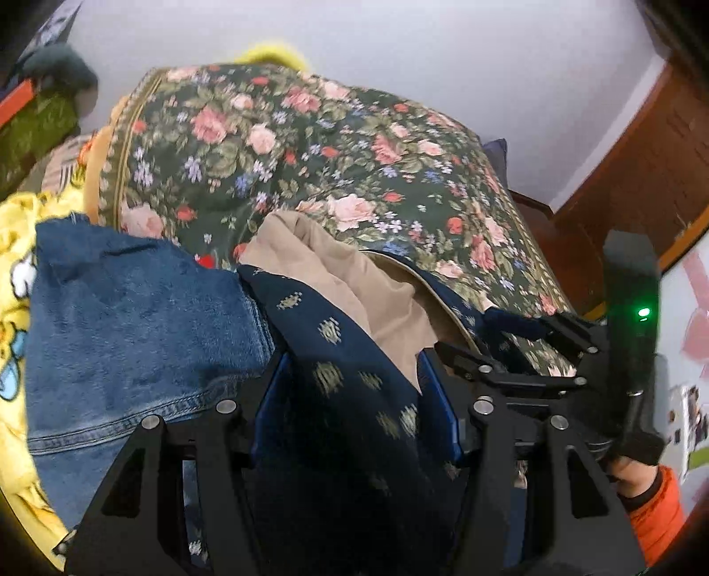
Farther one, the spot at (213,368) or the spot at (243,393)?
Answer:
Probably the spot at (213,368).
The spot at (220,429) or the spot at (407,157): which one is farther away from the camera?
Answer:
The spot at (407,157) sits farther back.
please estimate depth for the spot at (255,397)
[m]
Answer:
Roughly 0.078 m from the viewpoint.
